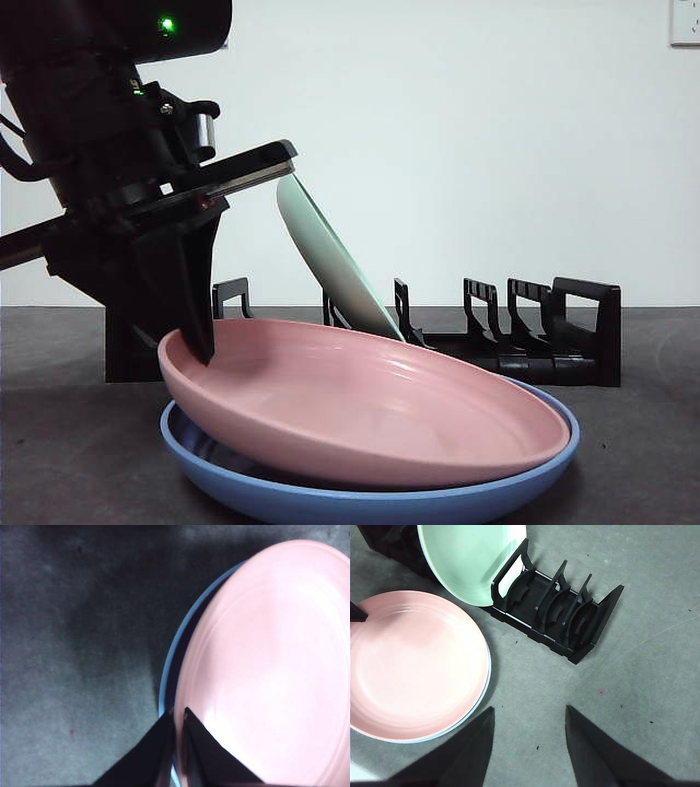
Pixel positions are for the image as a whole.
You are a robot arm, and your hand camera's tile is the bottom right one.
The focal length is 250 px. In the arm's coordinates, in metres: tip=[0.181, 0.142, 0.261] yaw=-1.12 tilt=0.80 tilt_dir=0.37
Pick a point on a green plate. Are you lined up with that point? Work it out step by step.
Green plate: at (471, 558)
Where the gripper would land if lowered straight down: (513, 747)
Offset right in the image ≈ -0.076 m
Offset up in the image ≈ 0.262 m
Image right, in the arm's axes = (cos(yaw), sin(yaw)) = (cos(-1.12), sin(-1.12)) = (0.436, -0.900)
Image up, in the arm's axes = (-sin(yaw), cos(yaw)) = (0.900, 0.436)
Move = offset right * image right + offset up * image up = -0.076 * (0.436, -0.900) + 0.262 * (0.900, 0.436) = (0.203, 0.183) m
Target = tip + move = (0.181, 0.142) + (0.203, 0.183) = (0.384, 0.325) m
Length of the move = sqrt(0.203^2 + 0.183^2) = 0.273 m
Lined up (within 0.02 m)? 0.273 >= 0.02, so no
